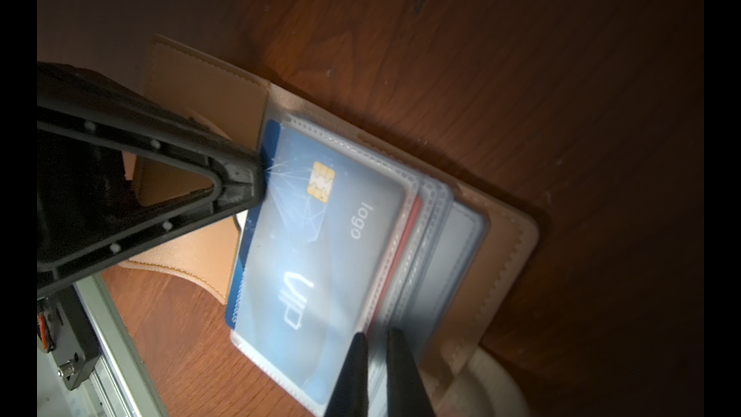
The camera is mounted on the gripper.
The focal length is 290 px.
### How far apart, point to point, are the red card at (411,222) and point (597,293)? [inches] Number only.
2.0

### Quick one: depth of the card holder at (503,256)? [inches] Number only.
3.2

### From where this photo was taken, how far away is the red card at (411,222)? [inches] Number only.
3.6

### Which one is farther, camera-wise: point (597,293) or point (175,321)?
point (175,321)

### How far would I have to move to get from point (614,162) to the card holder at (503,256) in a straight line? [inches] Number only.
1.3

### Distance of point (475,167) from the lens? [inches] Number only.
3.2

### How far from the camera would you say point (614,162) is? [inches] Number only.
2.6

